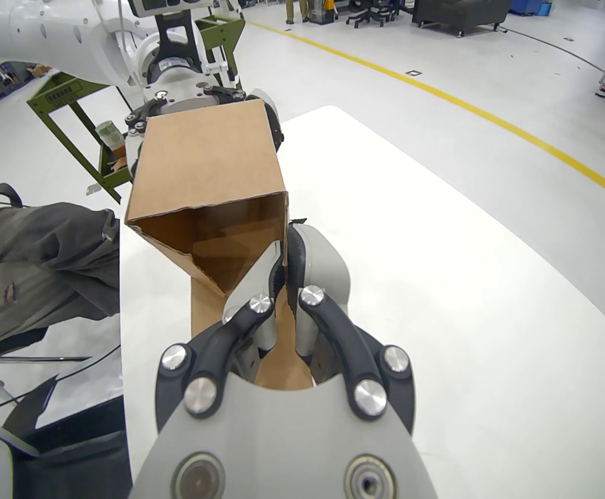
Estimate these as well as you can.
Question: Work out how far pixel (413, 135) is from the camera's viewpoint. Roughly is fine.
Answer: 143 cm or so.

Question: I'd like the distance from the camera to pixel (513, 345). Roughly is fine.
Answer: Pixel (513, 345) sits about 24 cm away.

Question: Could you estimate how far pixel (468, 253) is from the camera? Roughly is fine.
Answer: I'd estimate 31 cm.

Question: pixel (272, 448) or pixel (490, 79) nearer to camera
Answer: Pixel (272, 448).

Question: what depth is pixel (196, 178) at
Roughly is fine.
Answer: Around 12 cm.

Question: What's the length of the vector from pixel (490, 79) to pixel (468, 253)? Roughly is fine.
Answer: Approximately 250 cm.

